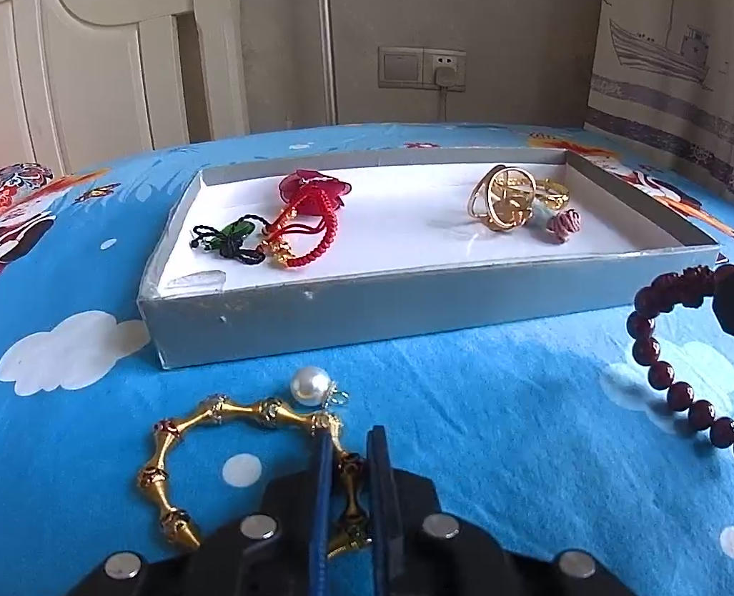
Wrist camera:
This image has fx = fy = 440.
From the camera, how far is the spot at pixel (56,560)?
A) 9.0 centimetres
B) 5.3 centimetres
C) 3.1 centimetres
A) 9.0 centimetres
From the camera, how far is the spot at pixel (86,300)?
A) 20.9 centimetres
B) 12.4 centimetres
A) 20.9 centimetres
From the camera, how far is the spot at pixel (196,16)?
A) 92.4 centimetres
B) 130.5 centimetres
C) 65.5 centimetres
C) 65.5 centimetres
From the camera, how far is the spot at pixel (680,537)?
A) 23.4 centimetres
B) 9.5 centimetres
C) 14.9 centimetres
B) 9.5 centimetres
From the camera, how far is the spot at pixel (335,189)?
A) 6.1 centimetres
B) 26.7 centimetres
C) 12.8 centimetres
B) 26.7 centimetres
